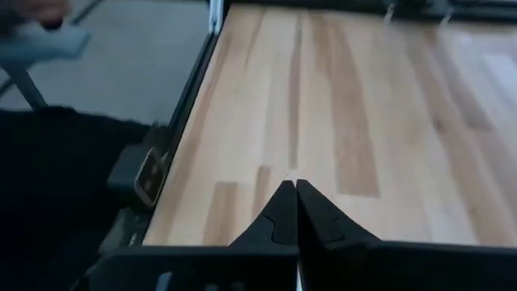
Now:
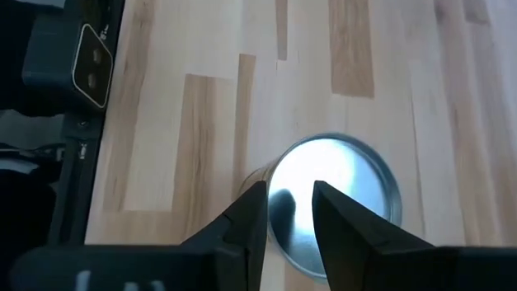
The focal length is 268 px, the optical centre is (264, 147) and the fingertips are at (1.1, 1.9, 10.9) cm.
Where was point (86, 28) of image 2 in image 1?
[152, 150]
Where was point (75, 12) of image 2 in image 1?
[147, 141]
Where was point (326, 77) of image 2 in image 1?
[331, 180]
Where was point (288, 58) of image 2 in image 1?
[298, 167]
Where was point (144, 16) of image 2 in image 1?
[193, 143]
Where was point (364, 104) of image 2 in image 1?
[371, 202]
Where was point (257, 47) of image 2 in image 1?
[273, 160]
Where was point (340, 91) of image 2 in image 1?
[346, 191]
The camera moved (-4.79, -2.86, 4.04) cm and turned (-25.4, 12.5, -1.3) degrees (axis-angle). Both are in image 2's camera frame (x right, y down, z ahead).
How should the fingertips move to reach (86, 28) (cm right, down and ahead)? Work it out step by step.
Match in image 1: (152, 150)
Lens distortion: small, but there's too little parallax to triangulate reliably
Depth by eye ≈ 15.5 cm
Right of the camera ≈ -10.5 cm
Down from the camera ≈ -7.0 cm
Offset = (right, down, depth) - fingertips = (-10.5, -7.0, 15.5) - (1.1, 1.9, 10.9) = (-11.6, -8.9, 4.6) cm
Between the fingers? no
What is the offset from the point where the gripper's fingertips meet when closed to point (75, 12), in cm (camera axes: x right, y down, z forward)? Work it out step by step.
Match in image 1: (147, 141)
Lens distortion: small, but there's too little parallax to triangulate reliably
Depth by eye ≈ 15.5 cm
Right of the camera ≈ -11.1 cm
Down from the camera ≈ -7.9 cm
Offset = (right, down, depth) - fingertips = (-11.1, -7.9, 15.5) - (1.1, 1.9, 10.9) = (-12.2, -9.8, 4.6) cm
Between the fingers? no
